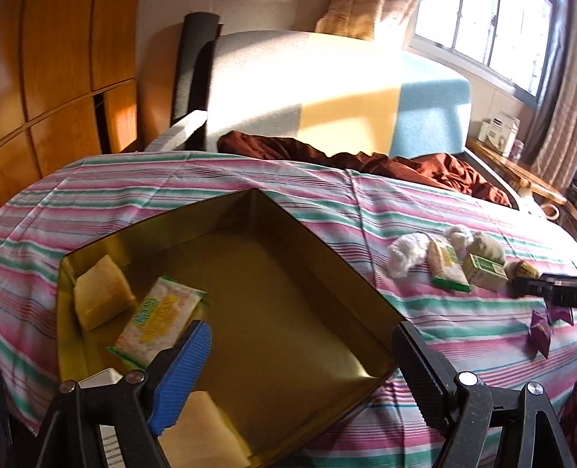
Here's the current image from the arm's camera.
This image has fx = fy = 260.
gold tin box position in the image: 284,276
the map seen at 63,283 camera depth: Not in frame.
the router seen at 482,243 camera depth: No router in view.
green-and-yellow packet in frame: Yes.
